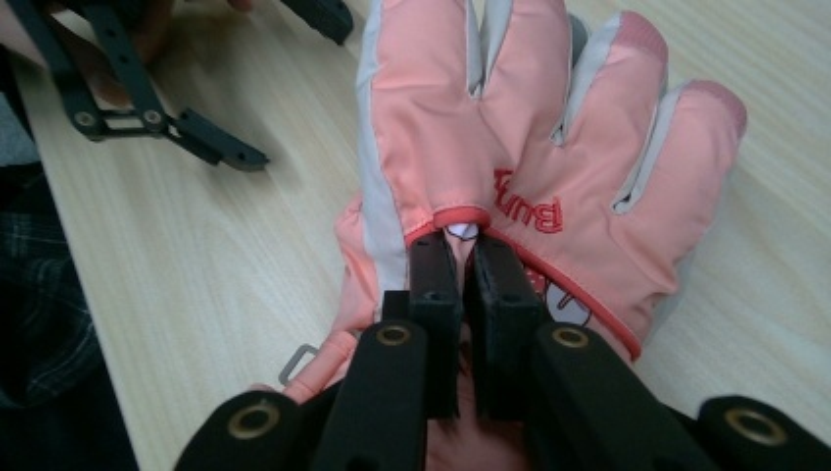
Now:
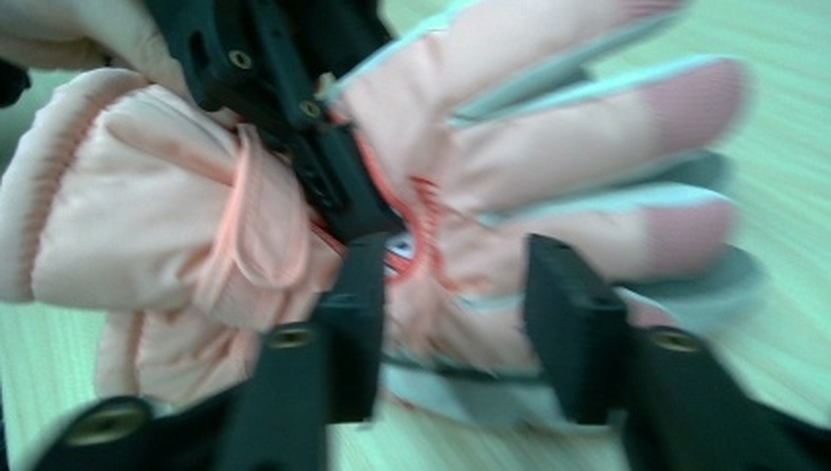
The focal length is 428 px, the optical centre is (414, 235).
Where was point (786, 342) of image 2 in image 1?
[790, 326]
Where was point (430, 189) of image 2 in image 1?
moved
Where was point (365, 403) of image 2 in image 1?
moved
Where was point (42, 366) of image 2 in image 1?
[121, 297]
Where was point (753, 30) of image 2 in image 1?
out of view
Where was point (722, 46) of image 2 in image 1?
out of view
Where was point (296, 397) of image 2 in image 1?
on the gripper
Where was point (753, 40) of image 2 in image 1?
out of view
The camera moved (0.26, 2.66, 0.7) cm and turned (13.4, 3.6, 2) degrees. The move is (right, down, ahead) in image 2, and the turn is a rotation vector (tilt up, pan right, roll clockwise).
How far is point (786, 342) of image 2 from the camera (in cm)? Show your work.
Same point in image 1: (790, 326)
Lens distortion: small
Without the rotation = (790, 326) rotated by (-13.4, -3.6, -2) degrees = (775, 416)
Parallax in y = 416 - 342 = 74 px
Pixels from centre = 416 - 235 = 181 px
Depth = (focal length * move down - pixels from centre * move ahead) / parallax = (428 * 2.66 - 181 * 0.7) / 74 = (1138.48 - 126.7) / 74 = 1011.78 / 74 = 13.7 cm
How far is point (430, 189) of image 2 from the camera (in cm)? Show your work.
Same point in image 1: it moved, so can't triangulate
Depth ~ 12.9 cm
